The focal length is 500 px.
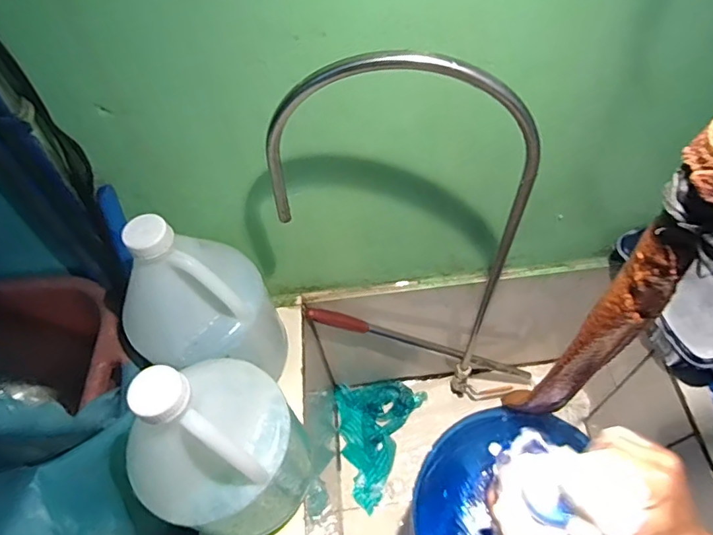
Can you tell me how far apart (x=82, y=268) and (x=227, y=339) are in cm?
24.4

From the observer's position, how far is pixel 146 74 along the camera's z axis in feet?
1.482

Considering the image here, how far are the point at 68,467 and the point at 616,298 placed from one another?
0.457m

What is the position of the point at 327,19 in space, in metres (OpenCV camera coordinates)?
(-0.023, -0.201, 0.408)

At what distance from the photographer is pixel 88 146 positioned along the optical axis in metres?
0.494

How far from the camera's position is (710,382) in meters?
0.627

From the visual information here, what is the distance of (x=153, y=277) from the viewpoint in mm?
489

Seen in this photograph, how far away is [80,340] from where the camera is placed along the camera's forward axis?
0.718 metres

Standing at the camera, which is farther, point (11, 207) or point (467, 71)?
point (11, 207)

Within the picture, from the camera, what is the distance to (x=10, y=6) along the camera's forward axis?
0.382 meters

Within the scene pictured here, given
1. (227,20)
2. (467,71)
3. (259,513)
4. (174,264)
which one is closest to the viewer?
(467,71)

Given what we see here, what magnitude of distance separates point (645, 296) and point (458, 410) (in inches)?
29.44

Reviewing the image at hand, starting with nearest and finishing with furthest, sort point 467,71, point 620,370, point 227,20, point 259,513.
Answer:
1. point 467,71
2. point 227,20
3. point 259,513
4. point 620,370

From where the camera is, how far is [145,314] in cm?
51.0

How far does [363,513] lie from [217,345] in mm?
574

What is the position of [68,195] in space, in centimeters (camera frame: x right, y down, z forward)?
(-29.5, -7.4, 53.3)

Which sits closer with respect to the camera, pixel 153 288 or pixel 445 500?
pixel 153 288

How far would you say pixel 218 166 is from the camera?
54.1 centimetres

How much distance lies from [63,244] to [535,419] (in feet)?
2.005

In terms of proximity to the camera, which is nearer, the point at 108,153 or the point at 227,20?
the point at 227,20

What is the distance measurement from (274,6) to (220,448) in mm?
354

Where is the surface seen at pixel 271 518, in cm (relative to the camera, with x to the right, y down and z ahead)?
(-9.3, 27.5, 55.6)

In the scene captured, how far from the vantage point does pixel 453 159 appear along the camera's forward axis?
0.554 meters
